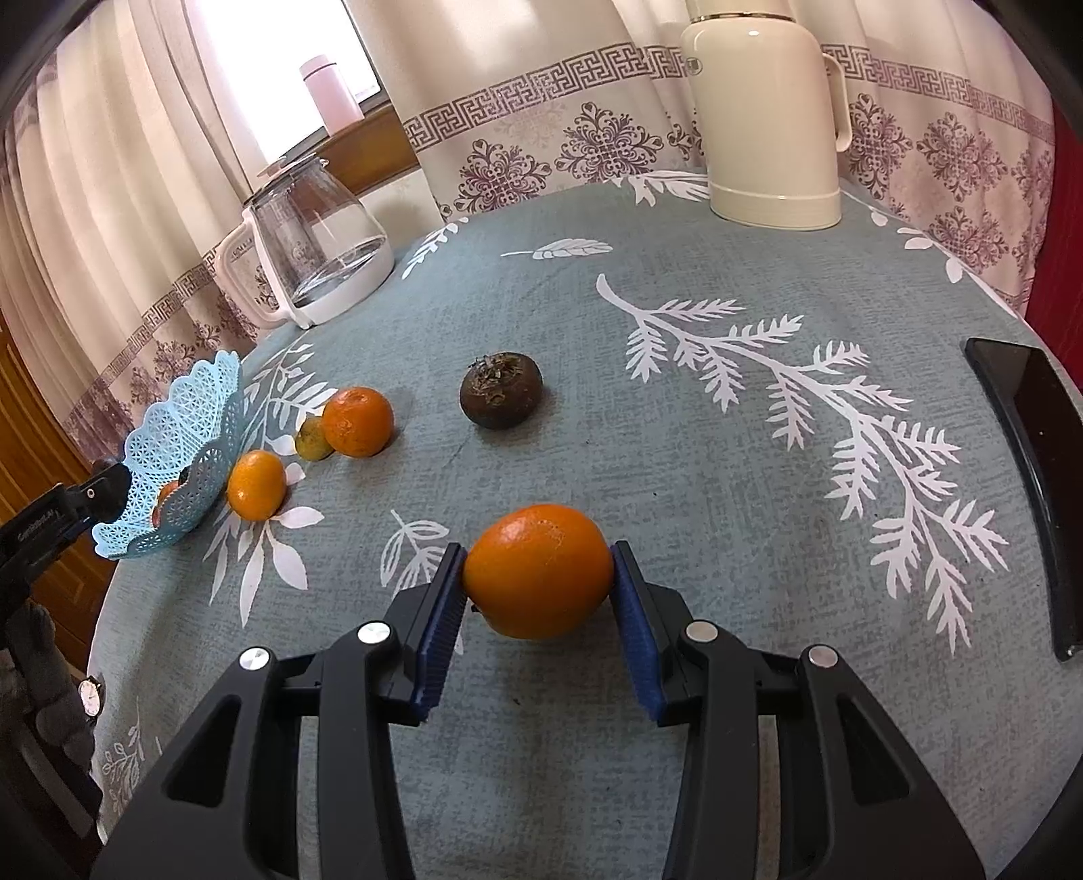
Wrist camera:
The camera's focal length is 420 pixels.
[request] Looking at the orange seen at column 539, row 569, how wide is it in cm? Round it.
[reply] 4
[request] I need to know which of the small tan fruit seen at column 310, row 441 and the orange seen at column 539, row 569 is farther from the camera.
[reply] small tan fruit
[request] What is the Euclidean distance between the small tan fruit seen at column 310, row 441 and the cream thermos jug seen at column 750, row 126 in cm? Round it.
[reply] 38
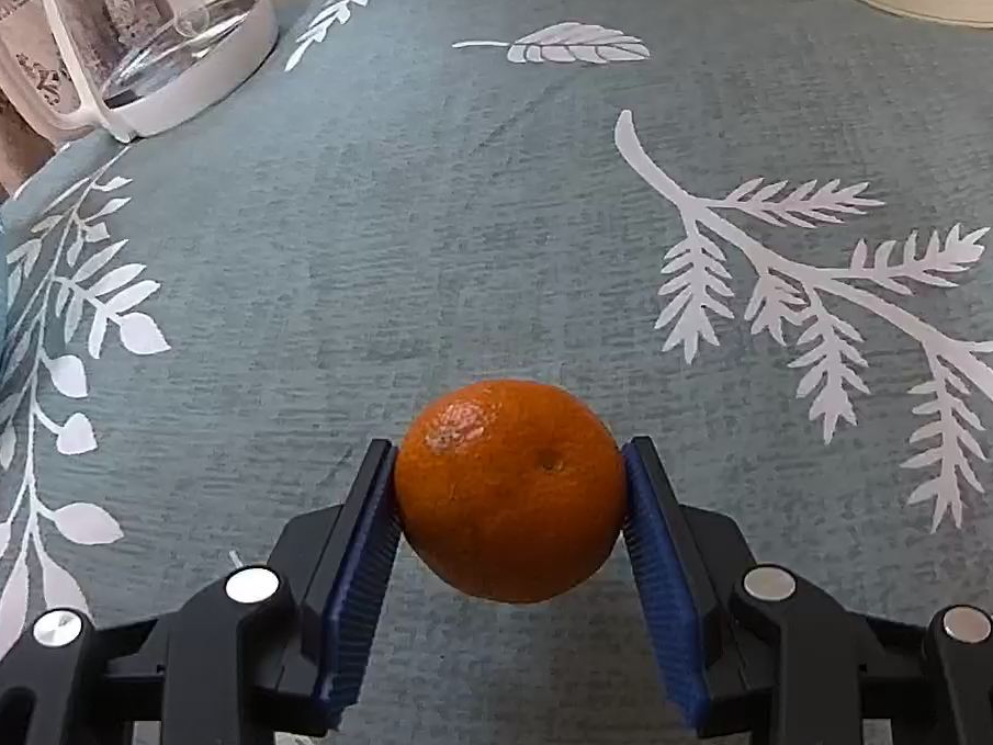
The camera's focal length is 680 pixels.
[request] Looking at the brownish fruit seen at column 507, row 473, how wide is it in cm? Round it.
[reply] 4
